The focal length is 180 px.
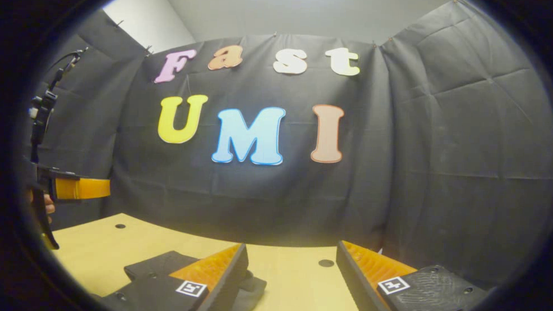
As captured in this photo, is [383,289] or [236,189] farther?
[236,189]

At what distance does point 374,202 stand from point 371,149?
319mm

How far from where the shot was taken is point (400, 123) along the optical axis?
866 mm

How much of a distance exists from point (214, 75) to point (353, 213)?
117.9 cm

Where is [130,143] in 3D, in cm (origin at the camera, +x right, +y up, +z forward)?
(-94.6, 12.3, 91.8)

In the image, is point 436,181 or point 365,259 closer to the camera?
point 365,259

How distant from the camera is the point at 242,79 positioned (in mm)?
972

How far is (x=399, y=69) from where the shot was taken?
2.850 feet

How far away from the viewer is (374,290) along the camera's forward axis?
2.39 inches

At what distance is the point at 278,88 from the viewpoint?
0.96 m

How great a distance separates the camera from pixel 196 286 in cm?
6.6

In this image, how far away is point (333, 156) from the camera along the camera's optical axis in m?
0.89

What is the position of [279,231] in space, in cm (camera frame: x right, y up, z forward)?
(0.9, -40.6, 81.9)

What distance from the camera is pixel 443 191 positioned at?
51.6 cm

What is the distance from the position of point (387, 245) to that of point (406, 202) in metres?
0.29

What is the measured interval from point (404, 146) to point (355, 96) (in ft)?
1.40

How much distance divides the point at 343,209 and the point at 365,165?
27.8 centimetres

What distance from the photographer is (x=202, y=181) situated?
33.92 inches

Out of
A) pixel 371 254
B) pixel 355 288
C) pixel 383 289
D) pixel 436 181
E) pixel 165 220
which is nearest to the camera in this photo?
pixel 383 289

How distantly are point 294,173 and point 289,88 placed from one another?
20.61 inches

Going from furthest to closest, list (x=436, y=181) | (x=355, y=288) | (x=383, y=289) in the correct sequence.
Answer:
(x=436, y=181), (x=355, y=288), (x=383, y=289)

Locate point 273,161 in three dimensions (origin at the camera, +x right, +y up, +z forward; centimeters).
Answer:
(-1.1, -3.2, 86.8)

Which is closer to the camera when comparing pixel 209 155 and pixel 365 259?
pixel 365 259
